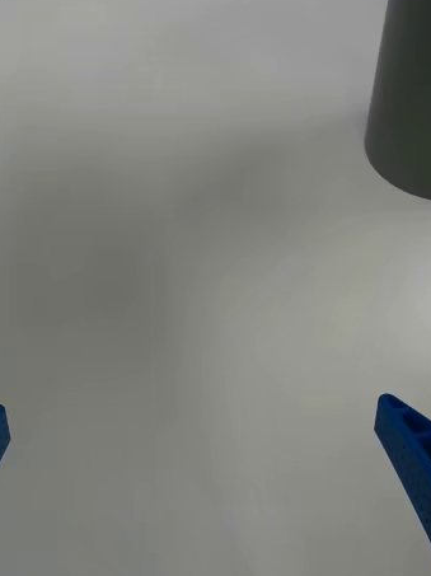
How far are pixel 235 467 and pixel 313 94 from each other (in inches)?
18.00

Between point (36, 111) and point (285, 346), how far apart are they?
0.418 m

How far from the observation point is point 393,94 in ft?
1.569

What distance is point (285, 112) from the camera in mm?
600

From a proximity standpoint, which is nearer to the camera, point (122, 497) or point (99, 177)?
point (122, 497)

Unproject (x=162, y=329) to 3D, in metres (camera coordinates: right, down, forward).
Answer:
(-0.047, 0.037, 0.443)

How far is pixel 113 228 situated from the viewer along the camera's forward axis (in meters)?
0.499

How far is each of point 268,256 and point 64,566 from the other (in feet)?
1.019

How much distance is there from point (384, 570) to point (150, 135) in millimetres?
473

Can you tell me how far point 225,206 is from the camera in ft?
1.710

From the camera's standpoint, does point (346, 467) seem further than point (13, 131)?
No

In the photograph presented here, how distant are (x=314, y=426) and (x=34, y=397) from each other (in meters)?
0.226

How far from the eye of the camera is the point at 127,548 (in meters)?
0.353

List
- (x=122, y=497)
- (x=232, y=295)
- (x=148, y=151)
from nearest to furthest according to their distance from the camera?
(x=122, y=497), (x=232, y=295), (x=148, y=151)

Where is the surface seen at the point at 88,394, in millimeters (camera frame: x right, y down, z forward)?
(-104, 87, 408)

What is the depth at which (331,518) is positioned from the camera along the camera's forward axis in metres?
0.371

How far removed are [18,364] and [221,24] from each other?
1.809ft

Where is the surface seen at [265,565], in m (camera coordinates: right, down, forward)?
(0.034, 0.193, 0.355)

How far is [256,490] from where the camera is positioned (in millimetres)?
378

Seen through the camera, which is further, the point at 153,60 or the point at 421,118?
the point at 153,60

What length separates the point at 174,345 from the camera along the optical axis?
1.435 feet

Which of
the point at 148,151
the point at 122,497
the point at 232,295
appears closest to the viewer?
the point at 122,497

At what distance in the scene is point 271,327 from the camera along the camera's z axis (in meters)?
0.452
